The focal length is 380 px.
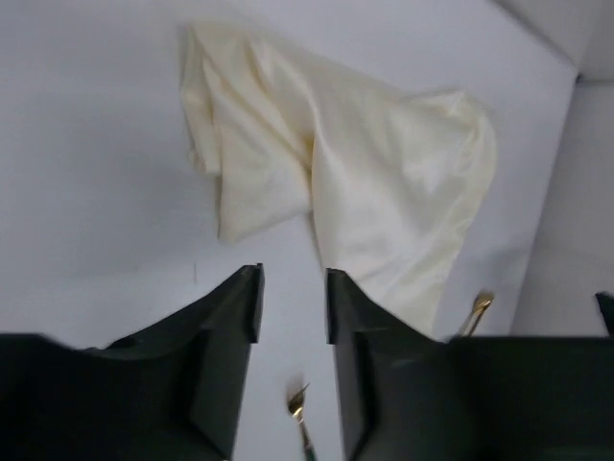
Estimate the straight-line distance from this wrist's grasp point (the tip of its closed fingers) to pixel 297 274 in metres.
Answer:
0.217

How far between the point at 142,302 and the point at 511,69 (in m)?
0.575

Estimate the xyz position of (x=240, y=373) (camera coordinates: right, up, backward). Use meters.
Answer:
(-0.022, -0.045, -0.123)

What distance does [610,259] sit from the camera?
0.733 meters

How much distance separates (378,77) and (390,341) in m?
0.344

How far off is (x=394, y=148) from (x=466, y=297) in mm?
361

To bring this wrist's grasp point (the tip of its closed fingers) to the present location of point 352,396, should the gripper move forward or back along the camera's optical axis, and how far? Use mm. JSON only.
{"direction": "back", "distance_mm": 68}

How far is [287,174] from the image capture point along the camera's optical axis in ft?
1.071

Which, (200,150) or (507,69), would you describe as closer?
(200,150)

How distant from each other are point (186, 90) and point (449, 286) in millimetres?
485

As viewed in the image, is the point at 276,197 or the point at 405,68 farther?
the point at 405,68

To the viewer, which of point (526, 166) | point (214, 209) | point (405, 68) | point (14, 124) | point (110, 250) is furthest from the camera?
point (526, 166)

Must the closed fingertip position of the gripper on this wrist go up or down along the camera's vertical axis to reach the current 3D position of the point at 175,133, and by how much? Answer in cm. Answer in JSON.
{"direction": "up", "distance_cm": 8.6}

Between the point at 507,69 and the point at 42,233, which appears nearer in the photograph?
the point at 42,233

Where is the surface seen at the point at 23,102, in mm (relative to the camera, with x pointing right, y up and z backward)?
(-154, 71, -202)

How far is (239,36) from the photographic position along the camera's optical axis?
0.882 feet

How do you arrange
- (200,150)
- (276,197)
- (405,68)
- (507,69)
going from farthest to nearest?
1. (507,69)
2. (405,68)
3. (276,197)
4. (200,150)

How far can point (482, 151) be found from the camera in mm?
542

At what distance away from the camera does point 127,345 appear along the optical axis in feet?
0.240

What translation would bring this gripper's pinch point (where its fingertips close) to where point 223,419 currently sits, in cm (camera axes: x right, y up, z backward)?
(-1.6, -3.2, 5.1)

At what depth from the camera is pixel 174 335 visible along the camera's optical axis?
81 millimetres

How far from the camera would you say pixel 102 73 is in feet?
0.728

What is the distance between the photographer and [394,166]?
41.3 centimetres

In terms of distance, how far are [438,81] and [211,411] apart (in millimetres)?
447

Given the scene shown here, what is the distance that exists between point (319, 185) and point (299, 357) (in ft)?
0.596

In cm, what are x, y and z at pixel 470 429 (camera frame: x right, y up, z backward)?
(1.4, -1.7, -3.2)

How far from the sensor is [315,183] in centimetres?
34.3
